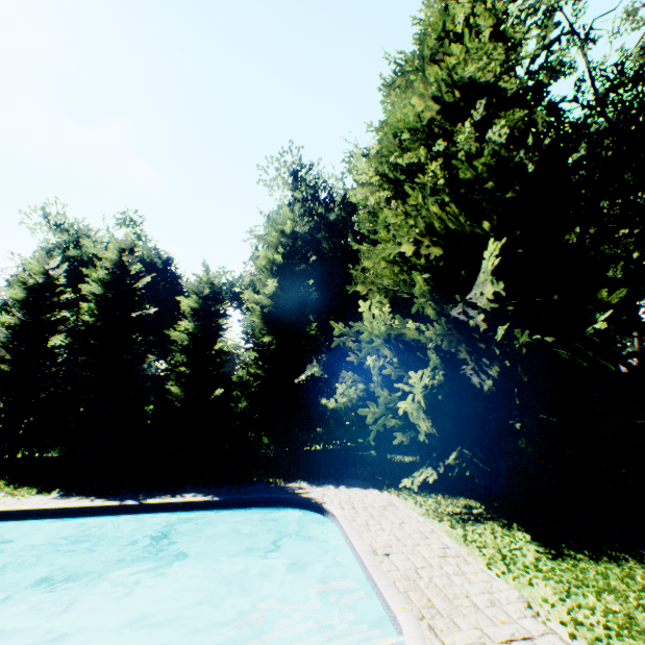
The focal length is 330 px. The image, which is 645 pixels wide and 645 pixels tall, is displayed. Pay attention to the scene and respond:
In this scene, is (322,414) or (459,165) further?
(322,414)

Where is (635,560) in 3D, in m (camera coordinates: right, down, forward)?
(7.43, 5.64, 7.75)

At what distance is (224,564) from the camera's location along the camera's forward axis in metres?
11.8

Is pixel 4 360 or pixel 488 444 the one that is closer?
pixel 488 444

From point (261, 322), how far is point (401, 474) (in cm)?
1221

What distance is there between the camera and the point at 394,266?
16521mm

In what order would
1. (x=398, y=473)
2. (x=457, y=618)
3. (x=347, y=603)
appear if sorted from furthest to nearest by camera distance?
1. (x=398, y=473)
2. (x=347, y=603)
3. (x=457, y=618)

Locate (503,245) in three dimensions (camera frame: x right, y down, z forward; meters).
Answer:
(7.10, -3.00, 12.96)

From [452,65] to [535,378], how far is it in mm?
13244

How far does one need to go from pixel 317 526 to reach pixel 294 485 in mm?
2701

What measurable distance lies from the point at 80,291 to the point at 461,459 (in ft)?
124

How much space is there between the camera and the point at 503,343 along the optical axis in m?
9.98

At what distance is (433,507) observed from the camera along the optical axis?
1127 cm

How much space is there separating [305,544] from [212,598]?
3.42 m

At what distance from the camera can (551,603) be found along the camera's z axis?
6047 mm

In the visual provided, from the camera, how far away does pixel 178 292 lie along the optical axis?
42183 millimetres

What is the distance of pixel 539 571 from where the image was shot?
7.23 m

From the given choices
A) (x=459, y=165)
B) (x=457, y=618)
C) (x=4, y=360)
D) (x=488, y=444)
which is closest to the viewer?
(x=457, y=618)

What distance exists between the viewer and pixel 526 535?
30.1 ft

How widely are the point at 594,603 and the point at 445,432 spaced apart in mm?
6717

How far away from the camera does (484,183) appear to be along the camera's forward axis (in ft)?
42.3

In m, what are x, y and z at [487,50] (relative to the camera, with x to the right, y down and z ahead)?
(5.62, -9.24, 11.38)

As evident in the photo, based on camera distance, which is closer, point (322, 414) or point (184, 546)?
point (184, 546)
